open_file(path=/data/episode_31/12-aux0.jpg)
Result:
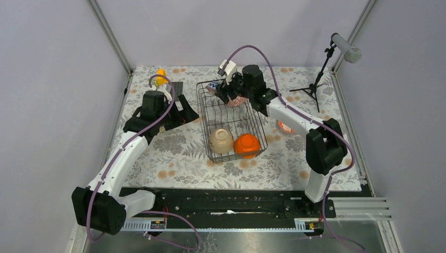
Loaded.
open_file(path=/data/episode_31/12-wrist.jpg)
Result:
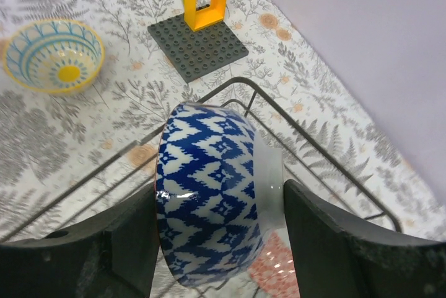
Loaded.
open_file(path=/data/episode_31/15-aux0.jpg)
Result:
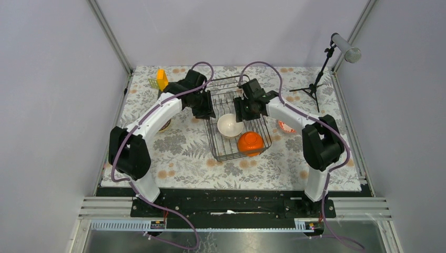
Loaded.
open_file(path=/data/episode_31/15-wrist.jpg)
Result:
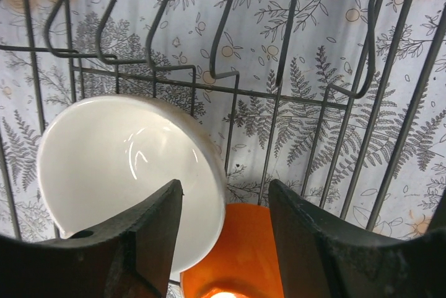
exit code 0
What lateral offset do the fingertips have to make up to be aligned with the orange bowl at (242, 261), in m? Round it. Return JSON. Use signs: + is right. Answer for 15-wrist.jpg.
{"right_m": 0.01}
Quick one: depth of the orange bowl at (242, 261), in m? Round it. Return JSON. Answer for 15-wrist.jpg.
{"answer_m": 0.17}
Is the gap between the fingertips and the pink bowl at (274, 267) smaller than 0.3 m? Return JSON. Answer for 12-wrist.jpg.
{"answer": true}
